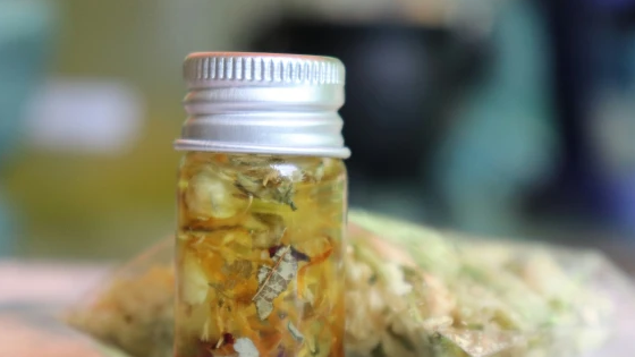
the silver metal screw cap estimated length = 21 mm
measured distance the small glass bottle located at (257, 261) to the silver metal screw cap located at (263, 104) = 21 mm
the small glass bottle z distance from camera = 211 mm
